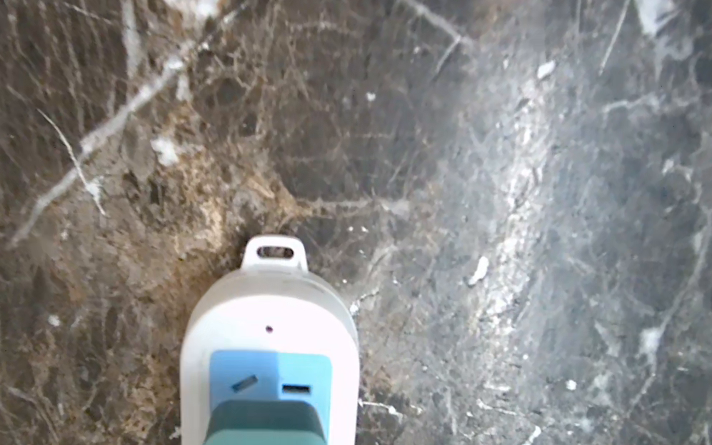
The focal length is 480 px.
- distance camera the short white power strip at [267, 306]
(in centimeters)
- 12.4 cm
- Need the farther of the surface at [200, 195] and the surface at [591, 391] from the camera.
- The surface at [591, 391]
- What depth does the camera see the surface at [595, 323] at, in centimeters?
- 16.9 cm
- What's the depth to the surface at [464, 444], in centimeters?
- 17.3 cm
